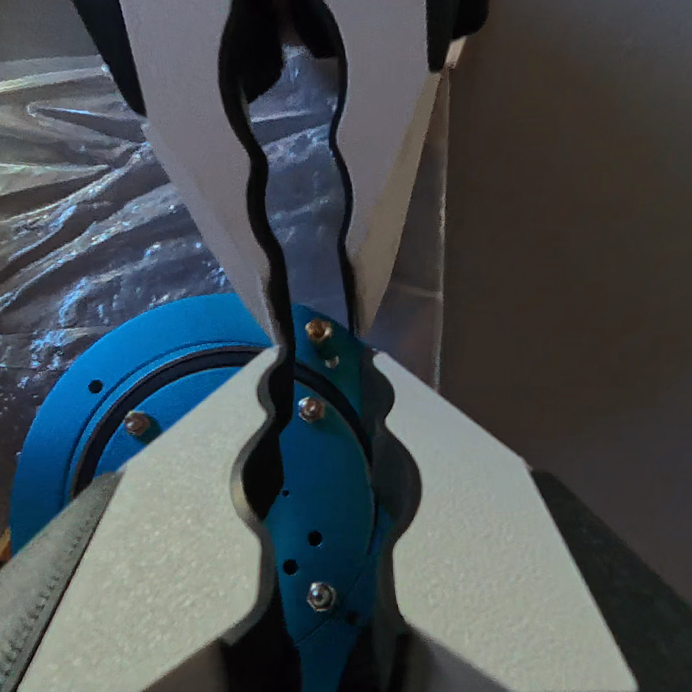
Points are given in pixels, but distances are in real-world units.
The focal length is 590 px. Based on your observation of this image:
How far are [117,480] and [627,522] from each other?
15.0 centimetres

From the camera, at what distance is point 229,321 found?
0.178 metres

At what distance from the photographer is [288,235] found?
0.700ft

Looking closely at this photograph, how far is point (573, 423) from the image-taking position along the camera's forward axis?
18.5cm

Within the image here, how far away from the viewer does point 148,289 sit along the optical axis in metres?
0.211

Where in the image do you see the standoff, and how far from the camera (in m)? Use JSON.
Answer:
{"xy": [319, 329], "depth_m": 0.169}

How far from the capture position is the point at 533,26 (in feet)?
0.766

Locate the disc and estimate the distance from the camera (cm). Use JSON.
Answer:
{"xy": [87, 422], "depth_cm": 17.1}

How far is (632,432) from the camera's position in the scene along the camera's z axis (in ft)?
0.599

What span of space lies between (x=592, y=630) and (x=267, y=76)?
0.526ft

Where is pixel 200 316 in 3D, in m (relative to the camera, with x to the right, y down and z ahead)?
(-0.044, -0.007, 0.179)

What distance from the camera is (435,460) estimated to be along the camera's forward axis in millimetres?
96

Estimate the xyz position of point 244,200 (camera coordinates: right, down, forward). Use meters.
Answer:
(-0.024, -0.033, 0.146)

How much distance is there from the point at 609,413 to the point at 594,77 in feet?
0.399

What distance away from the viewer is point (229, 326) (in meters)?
0.178
